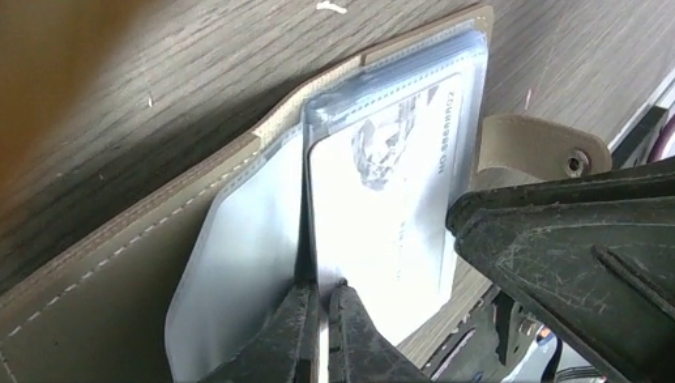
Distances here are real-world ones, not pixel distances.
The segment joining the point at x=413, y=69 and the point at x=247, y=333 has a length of 7.7 cm.
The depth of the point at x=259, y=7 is 11.1 cm.
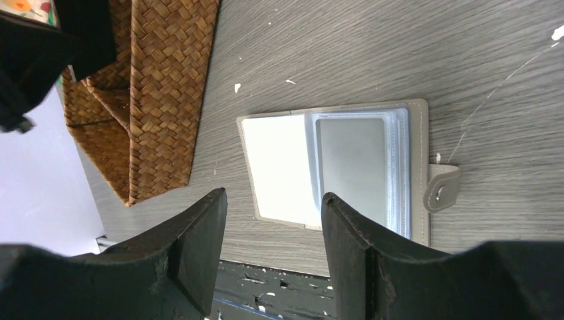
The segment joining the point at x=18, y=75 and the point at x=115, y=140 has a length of 20.9 cm.
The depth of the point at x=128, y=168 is 37.5 cm.
